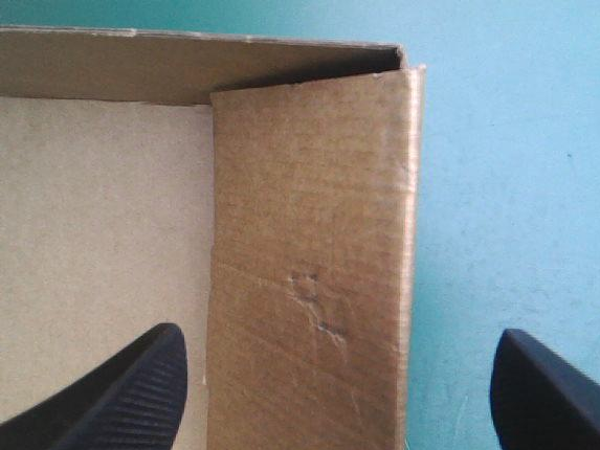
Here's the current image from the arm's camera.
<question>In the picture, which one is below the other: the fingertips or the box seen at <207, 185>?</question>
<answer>The fingertips.</answer>
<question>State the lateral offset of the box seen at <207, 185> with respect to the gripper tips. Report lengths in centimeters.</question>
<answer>Left 6.2 cm.</answer>
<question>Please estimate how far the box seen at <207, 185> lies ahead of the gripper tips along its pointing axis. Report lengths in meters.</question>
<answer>0.136 m.</answer>
